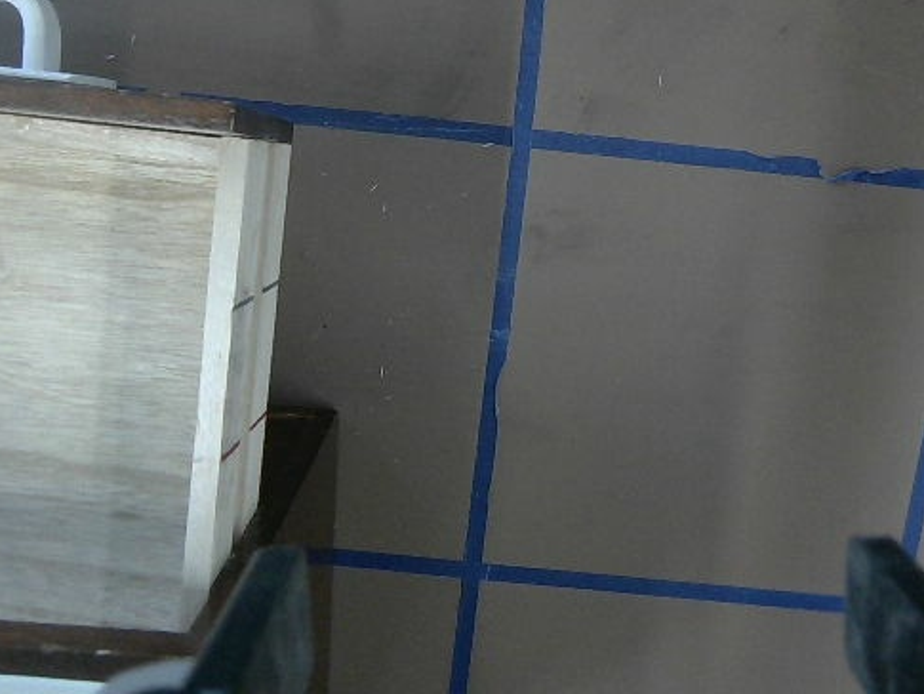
i need the depth for the white bar handle
In centimeters, please. Just the number. Answer: 29.5
Relative to the gripper's current aim, how far over and up or down is the white bar handle, in centimeters? Just the number. Count left and up as positive. Answer: 16.9, 11.4
